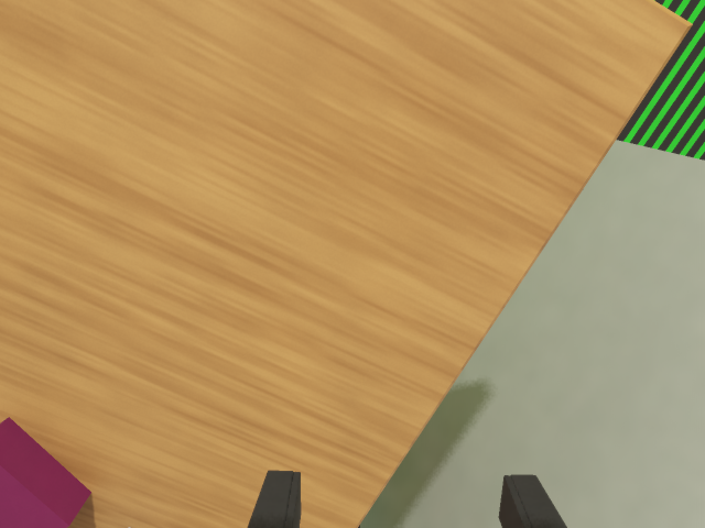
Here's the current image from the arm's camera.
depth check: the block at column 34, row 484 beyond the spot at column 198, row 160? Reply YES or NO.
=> YES
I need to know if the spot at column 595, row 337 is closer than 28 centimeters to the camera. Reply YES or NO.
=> NO
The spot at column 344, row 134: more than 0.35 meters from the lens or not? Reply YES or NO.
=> NO
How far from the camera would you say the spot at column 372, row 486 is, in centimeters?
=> 25.2 centimeters
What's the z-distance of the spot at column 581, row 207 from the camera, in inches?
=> 25.3 inches
